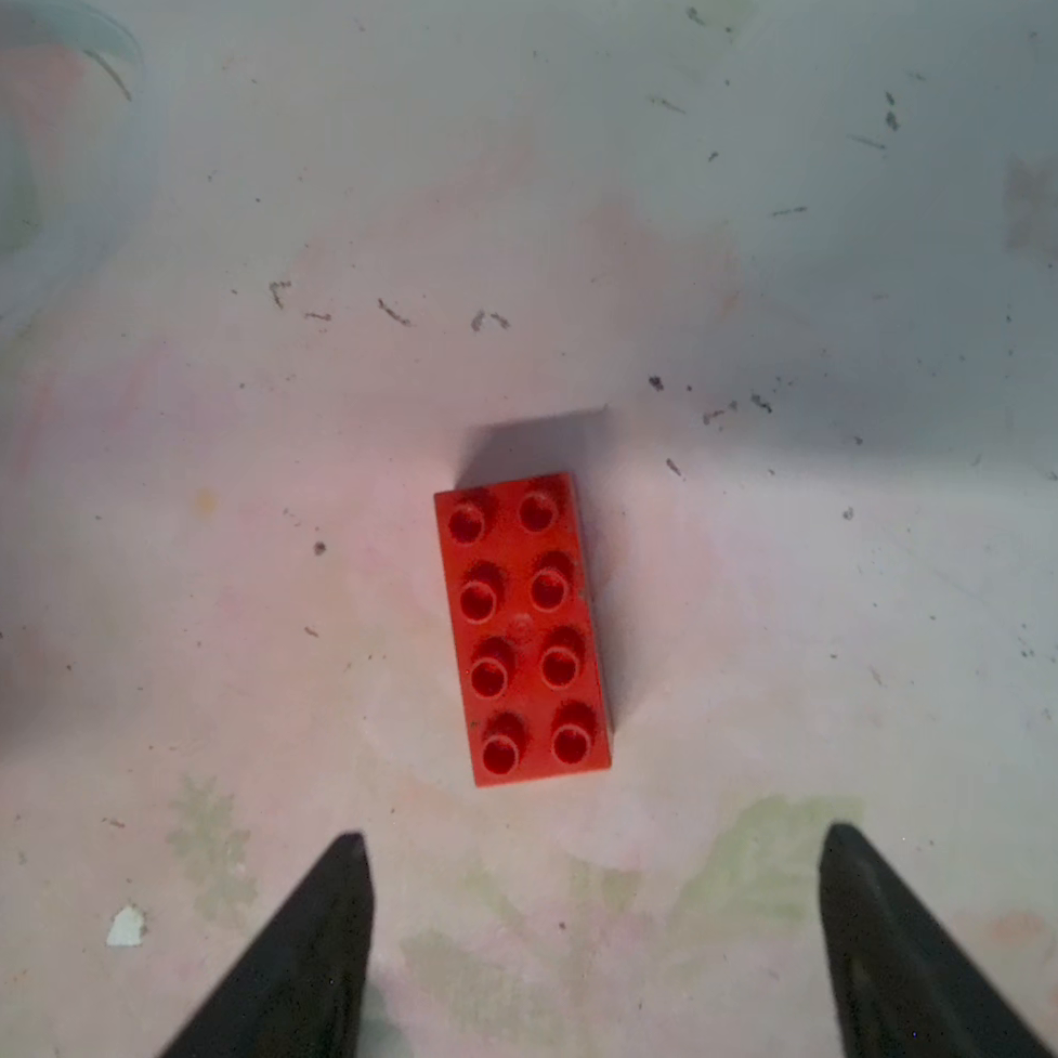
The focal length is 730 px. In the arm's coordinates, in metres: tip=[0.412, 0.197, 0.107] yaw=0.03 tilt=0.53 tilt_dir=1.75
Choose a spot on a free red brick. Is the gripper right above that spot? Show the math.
Free red brick: at (523, 629)
Where the gripper would land: (608, 702)
Error right in the image ≈ -0.020 m
Error up in the image ≈ 0.015 m
Image right, in the arm's axes = (cos(yaw), sin(yaw)) = (cos(0.03), sin(0.03)) = (1.000, 0.030)
Image up, in the arm's axes = (-sin(yaw), cos(yaw)) = (-0.030, 1.000)
Move = error right * image right + error up * image up = -0.020 * (1.000, 0.030) + 0.015 * (-0.030, 1.000) = (-0.020, 0.014) m
Target = tip + move = (0.412, 0.197) + (-0.020, 0.014) = (0.392, 0.211) m
Length of the move = sqrt((-0.020)^2 + 0.014^2) = 0.024 m
Lined up (within 0.02 m)? 0.024 >= 0.02, so no
